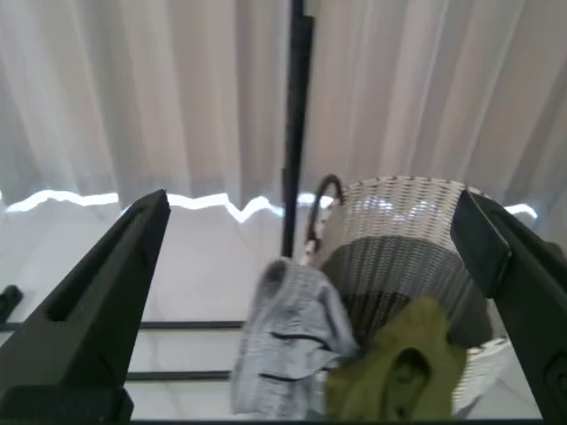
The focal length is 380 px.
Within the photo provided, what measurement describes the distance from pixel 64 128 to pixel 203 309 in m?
0.770

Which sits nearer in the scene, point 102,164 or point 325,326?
point 325,326

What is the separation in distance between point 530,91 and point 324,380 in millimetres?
1206

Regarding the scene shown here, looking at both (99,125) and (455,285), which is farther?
(99,125)

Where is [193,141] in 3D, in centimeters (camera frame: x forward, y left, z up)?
(127.9, 30.5, 23.9)

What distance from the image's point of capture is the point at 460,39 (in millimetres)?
1100

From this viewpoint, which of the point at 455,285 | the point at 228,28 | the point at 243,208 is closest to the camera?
the point at 455,285

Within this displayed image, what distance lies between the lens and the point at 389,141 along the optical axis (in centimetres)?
131.3

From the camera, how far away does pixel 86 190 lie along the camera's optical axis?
1.372m

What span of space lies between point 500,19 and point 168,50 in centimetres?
94.9

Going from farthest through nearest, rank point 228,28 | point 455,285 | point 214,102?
point 214,102 → point 228,28 → point 455,285

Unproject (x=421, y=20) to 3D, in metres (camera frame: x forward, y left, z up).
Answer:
(1.073, -0.385, 0.540)

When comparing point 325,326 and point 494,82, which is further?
point 494,82

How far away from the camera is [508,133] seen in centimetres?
128.0

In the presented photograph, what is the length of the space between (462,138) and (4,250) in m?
1.506

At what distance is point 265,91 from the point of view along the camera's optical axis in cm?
117.0

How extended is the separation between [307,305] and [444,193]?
1.550ft

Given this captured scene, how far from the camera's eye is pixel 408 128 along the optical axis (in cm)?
126.8

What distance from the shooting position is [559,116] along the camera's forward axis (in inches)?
48.54

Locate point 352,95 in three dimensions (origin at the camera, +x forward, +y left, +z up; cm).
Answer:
(119.9, -21.3, 36.7)

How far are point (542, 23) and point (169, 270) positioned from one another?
1.291 m

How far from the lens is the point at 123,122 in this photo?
4.064ft

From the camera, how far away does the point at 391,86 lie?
1.199 metres
